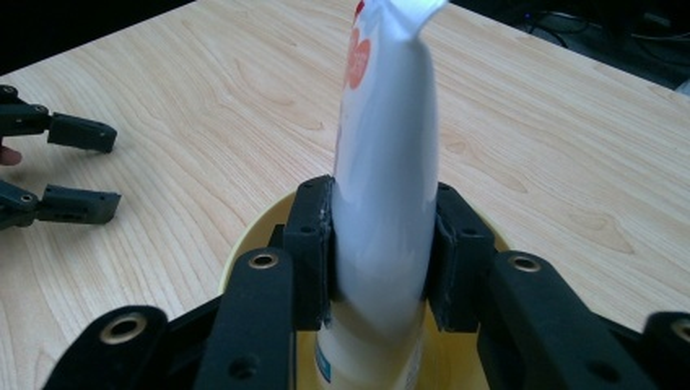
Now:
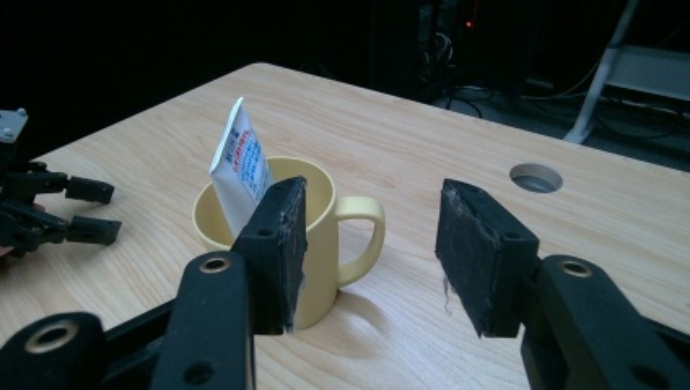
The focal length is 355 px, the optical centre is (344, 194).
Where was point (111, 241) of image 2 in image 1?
[107, 219]
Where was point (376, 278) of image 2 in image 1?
hidden
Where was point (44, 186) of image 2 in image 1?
[14, 124]
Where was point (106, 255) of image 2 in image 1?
[99, 240]
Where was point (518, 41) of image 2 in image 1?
out of view
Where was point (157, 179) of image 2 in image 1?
[176, 122]
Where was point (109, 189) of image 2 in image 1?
[110, 134]
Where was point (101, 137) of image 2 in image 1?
[111, 45]
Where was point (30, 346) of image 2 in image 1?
on the gripper
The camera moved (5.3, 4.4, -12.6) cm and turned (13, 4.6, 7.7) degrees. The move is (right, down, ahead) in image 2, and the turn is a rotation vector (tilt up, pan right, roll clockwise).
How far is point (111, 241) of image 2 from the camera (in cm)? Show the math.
In image 1: (107, 219)
Lens distortion: small
Corrected for the turn = (107, 219) rotated by (-13, -4.6, -7.7) degrees = (60, 345)
Disparity in y = 345 - 241 = 104 px
Pixels from centre = 345 - 194 = 151 px
Depth = (focal length · move down - pixels from centre · move ahead) / disparity = (355 · 4.4 - 151 · (-12.6)) / 104 = (1562 - (-1902.6)) / 104 = 3464.6 / 104 = 33.3 cm
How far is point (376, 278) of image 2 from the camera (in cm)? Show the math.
In image 1: hidden, so can't triangulate
Depth ≈ 28.4 cm
